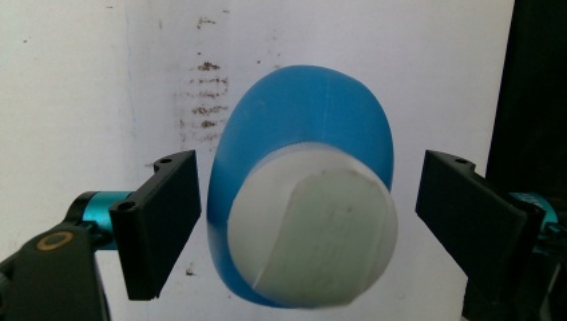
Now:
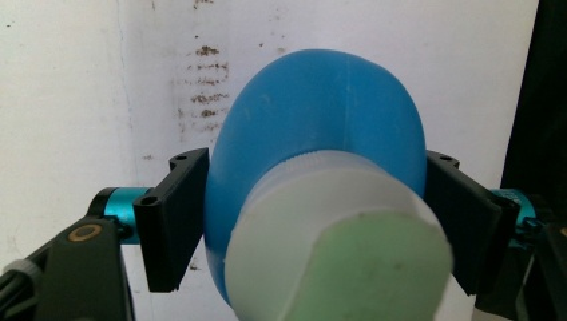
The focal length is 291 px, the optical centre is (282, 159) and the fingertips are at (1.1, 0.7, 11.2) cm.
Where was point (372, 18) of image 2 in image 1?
[360, 39]
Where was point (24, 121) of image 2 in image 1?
[33, 129]
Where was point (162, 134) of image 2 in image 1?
[164, 143]
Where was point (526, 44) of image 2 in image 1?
[500, 64]
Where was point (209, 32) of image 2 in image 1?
[211, 50]
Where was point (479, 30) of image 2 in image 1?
[457, 51]
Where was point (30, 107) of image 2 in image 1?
[39, 116]
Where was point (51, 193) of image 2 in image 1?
[55, 198]
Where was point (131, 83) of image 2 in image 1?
[137, 95]
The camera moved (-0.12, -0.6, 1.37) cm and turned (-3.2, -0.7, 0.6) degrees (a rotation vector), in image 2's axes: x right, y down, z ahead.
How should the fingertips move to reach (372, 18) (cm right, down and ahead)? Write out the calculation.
Match in image 1: (360, 39)
Lens distortion: small
Corrected for the turn = (360, 39) rotated by (3.2, 0.7, -0.6) degrees = (364, 18)
Shift in x = 364 - 372 = -8 px, too small to triangulate
Depth by eye ~ 20.7 cm
Right of the camera ~ 6.5 cm
Down from the camera ~ -10.2 cm
Offset = (right, down, depth) - fingertips = (6.5, -10.2, 20.7) - (1.1, 0.7, 11.2) = (5.4, -10.9, 9.5) cm
Between the fingers? no
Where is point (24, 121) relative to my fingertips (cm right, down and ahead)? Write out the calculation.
Match in image 1: (33, 129)
Lens distortion: small
Corrected for the turn = (33, 129) rotated by (3.2, 0.7, -0.6) degrees = (37, 115)
Shift in x = 37 - 24 = 13 px
Pixels from centre = 37 - 282 = -245 px
Depth = (focal length * move right - pixels from centre * move ahead) / shift = (291 * (-0.12) - (-245) * 1.37) / 13 = (-34.92 - (-335.65)) / 13 = 300.73 / 13 = 23.1 cm
Right of the camera ~ -20.7 cm
Down from the camera ~ -3.1 cm
Offset = (right, down, depth) - fingertips = (-20.7, -3.1, 23.1) - (1.1, 0.7, 11.2) = (-21.8, -3.8, 11.9) cm
Between the fingers? no
